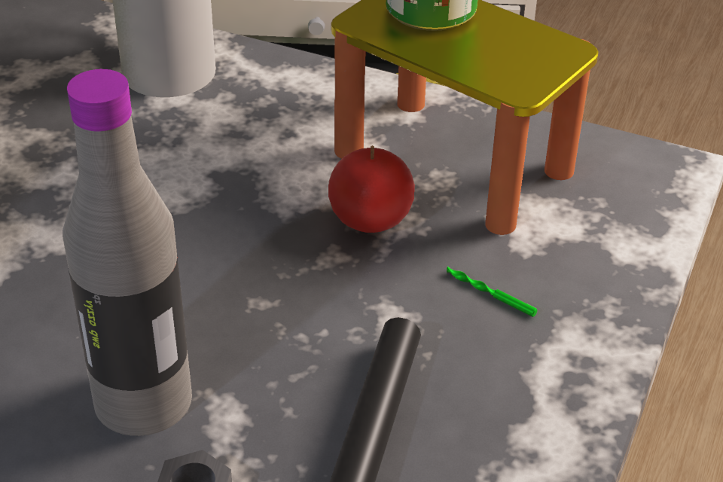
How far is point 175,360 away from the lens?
0.74 metres

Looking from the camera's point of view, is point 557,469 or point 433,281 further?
point 433,281

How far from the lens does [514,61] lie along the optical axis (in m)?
0.87

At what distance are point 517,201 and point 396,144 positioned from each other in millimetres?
132

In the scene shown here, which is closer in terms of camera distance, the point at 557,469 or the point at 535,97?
the point at 557,469

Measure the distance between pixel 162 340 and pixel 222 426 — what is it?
79 millimetres

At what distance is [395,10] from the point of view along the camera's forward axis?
2.960 feet

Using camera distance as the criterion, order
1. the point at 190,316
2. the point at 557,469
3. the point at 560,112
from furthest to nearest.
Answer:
the point at 560,112 > the point at 190,316 > the point at 557,469

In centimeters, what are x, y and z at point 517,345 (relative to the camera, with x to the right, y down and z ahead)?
(10.1, 6.7, 82.4)

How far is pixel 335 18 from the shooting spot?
0.91m

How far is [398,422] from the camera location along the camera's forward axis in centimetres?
77.3

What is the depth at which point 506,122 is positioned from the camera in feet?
2.77

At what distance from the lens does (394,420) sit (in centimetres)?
75.7

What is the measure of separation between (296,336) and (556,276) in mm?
187

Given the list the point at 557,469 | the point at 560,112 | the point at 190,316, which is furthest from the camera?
the point at 560,112

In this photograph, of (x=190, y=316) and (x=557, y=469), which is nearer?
(x=557, y=469)

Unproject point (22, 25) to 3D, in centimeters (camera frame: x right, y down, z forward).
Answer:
(-29.4, -18.7, 110.7)

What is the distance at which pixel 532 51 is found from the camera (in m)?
0.88

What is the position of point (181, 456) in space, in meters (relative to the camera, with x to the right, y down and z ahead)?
(-0.103, 0.123, 0.725)

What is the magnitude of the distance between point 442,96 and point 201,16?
0.667ft

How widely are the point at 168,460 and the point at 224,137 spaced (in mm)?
336

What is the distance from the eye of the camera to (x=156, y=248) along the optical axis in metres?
0.68

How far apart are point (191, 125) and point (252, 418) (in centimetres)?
30.8
